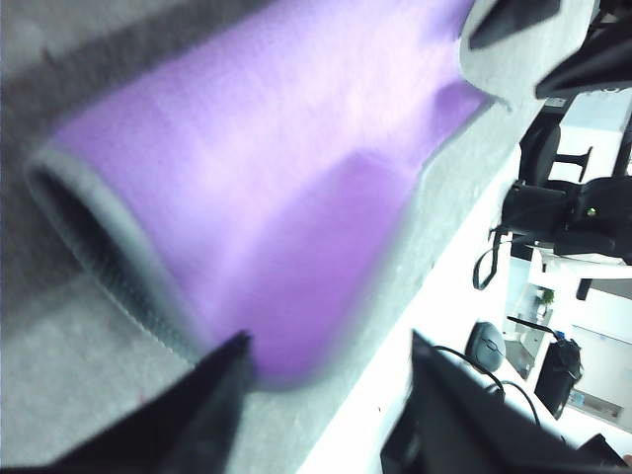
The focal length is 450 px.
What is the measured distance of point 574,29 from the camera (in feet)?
2.12

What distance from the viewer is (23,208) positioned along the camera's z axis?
0.360 feet

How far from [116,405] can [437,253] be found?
30.0 cm

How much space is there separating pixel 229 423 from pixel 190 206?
0.06m

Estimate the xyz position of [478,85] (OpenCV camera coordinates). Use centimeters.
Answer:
(12.3, -12.4, 37.0)

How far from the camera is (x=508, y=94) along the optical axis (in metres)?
0.45

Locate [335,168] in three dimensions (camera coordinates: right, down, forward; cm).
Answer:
(0.3, -2.9, 19.2)

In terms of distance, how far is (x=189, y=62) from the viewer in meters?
0.12

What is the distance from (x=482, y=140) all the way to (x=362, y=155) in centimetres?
24.8

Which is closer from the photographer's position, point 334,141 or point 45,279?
point 45,279

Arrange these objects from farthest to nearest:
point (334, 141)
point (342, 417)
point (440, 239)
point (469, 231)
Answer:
point (469, 231)
point (440, 239)
point (342, 417)
point (334, 141)

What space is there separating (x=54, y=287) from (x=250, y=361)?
58 millimetres

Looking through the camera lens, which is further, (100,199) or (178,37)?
(178,37)

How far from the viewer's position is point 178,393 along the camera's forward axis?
0.09m

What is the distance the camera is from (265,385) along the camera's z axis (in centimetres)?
20.8

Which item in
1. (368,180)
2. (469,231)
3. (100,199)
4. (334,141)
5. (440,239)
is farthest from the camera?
(469,231)

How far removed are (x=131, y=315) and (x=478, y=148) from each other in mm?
355

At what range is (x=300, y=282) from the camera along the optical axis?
18.8 centimetres

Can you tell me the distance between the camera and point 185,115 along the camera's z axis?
0.402 ft

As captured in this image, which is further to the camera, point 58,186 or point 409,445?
point 409,445

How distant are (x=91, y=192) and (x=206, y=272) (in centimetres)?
4.8

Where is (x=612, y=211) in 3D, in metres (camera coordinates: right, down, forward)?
(0.314, -0.027, 0.499)

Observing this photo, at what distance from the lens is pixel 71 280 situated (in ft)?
0.41
